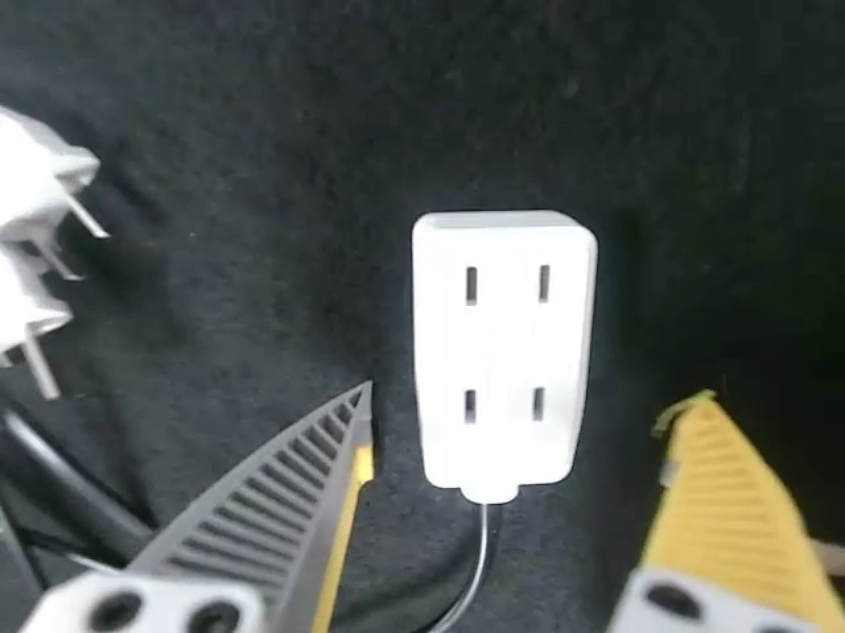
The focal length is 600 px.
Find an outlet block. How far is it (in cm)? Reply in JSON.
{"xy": [502, 305], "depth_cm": 10.8}
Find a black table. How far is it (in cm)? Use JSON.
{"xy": [264, 78], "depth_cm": 11.7}
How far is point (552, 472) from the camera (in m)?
0.118
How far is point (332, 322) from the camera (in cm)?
13.0
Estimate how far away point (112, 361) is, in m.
0.141
